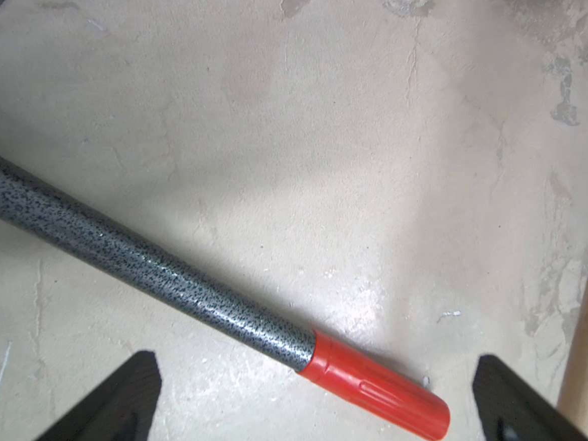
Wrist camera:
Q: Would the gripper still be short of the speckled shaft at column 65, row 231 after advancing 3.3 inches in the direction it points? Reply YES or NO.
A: NO
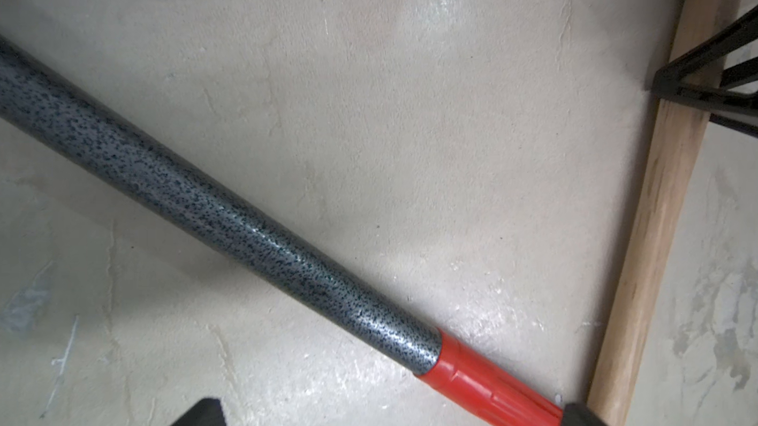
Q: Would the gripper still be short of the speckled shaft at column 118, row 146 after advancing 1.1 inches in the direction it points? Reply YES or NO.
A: YES
